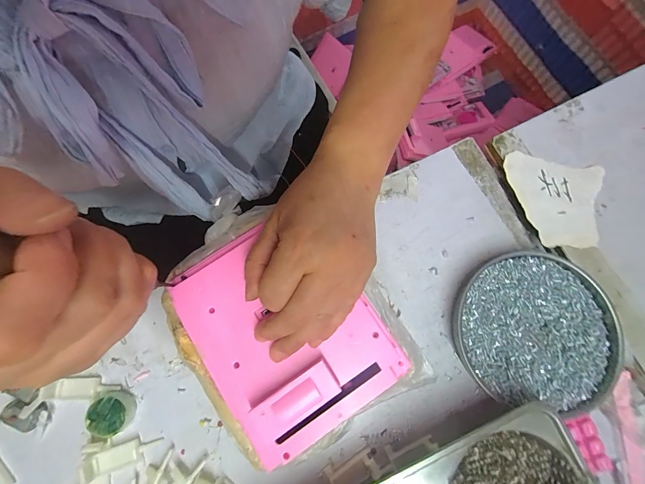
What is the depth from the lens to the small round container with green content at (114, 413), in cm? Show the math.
Edge pixels: (85, 413), (135, 413)
True span across the view ≈ 4.2 cm
Apparent span = 135 − 85 = 50 px
Focal length ≈ 310 px
Distance = focal length × true span / apparent span = 310 × 4.2 / 50 = 26.0 cm
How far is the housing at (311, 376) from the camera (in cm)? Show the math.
Edge pixels: (224, 246), (343, 422)
True span across the view ≈ 15.5 cm
Apparent span = √((343 − 224)² + (422 − 246)²) = 212 px
Distance = focal length × true span / apparent span = 310 × 15.5 / 212 = 22.7 cm
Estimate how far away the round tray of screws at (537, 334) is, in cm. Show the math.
Edge pixels: (451, 334), (622, 334)
True span across the view ≈ 15.4 cm
Apparent span = 622 − 451 = 171 px
Distance = focal length × true span / apparent span = 310 × 15.4 / 171 = 27.9 cm
